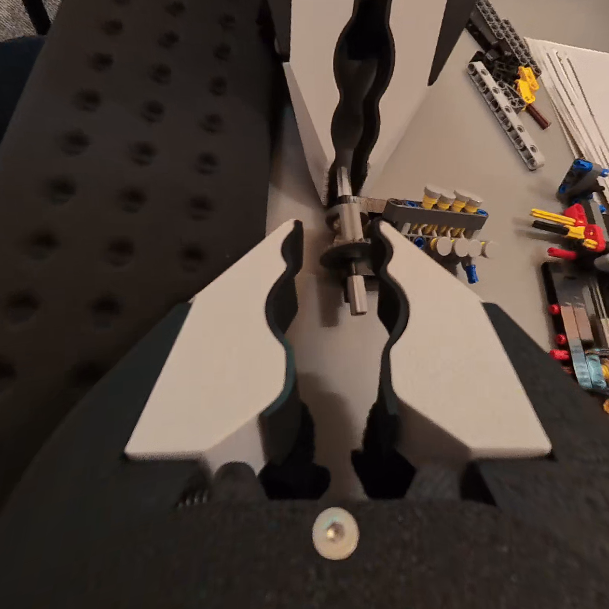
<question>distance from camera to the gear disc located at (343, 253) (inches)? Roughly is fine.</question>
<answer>About 6 inches.</answer>
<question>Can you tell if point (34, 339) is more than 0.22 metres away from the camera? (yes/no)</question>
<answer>No.</answer>
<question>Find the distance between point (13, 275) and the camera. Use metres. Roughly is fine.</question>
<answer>About 0.13 metres.</answer>
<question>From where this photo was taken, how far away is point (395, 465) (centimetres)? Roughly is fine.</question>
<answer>About 16 centimetres.</answer>
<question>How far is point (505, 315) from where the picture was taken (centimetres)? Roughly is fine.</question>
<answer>About 9 centimetres.</answer>
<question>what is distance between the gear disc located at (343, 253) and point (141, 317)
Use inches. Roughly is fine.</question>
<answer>About 3 inches.</answer>
